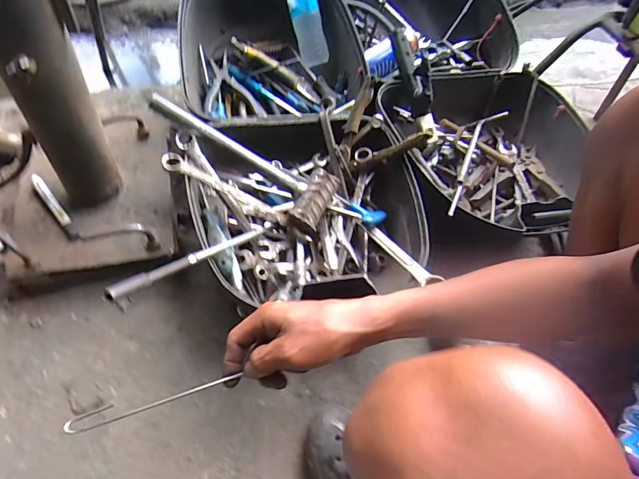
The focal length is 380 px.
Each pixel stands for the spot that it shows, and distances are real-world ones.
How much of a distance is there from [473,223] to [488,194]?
0.215 metres

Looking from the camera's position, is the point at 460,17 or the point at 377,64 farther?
the point at 460,17

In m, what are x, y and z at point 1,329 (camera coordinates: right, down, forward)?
(-0.487, 0.138, 0.552)

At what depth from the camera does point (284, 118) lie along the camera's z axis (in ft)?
2.216

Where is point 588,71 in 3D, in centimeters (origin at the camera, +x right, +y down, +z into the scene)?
(87.0, -54.6, 130.8)

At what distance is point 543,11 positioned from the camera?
1.942 m

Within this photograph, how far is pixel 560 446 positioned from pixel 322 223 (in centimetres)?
52.5

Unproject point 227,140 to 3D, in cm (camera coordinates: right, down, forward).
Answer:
(-15.2, -16.1, 61.1)

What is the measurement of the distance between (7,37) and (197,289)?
39.2 centimetres

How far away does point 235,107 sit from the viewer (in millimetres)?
805

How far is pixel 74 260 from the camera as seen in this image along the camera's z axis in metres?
0.562

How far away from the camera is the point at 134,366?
548 millimetres

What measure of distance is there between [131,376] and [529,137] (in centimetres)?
98.9

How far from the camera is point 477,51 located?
105.6 cm

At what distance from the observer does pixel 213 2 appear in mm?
795

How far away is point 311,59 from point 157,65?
2.219 ft

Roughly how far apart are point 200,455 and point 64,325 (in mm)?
290

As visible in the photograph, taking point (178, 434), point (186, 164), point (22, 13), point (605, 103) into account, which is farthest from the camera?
point (605, 103)

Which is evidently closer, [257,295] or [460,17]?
[257,295]

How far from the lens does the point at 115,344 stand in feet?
1.840

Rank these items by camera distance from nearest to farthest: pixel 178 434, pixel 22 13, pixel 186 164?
pixel 22 13, pixel 178 434, pixel 186 164

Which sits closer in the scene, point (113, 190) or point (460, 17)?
point (113, 190)

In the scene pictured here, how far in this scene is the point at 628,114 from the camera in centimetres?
36.9
